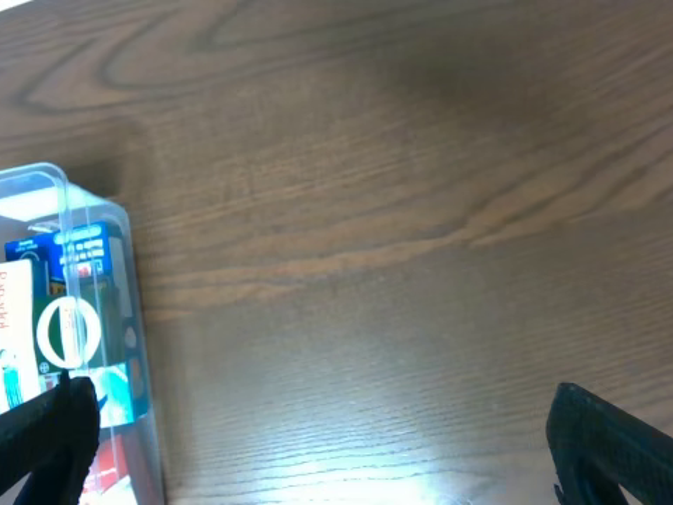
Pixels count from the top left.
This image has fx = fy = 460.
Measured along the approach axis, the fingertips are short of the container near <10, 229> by 12 inches.
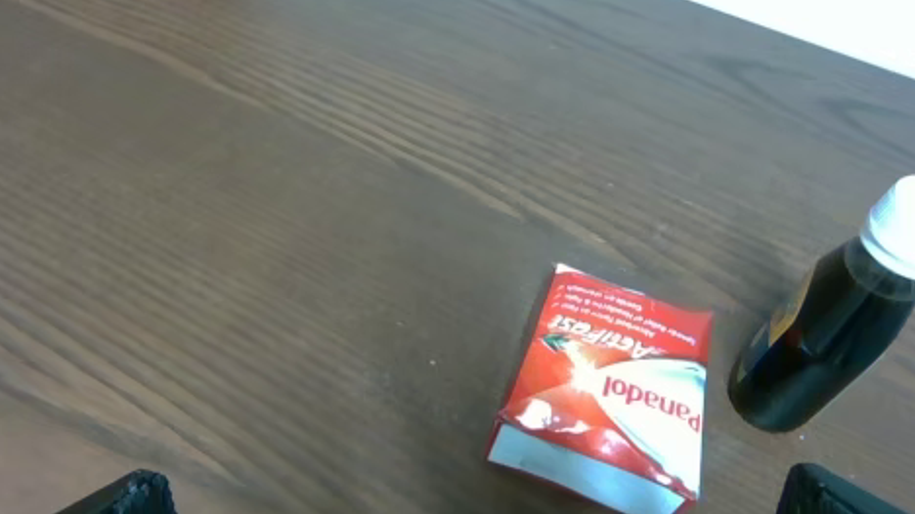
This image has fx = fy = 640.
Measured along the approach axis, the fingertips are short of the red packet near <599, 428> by 4 inches.
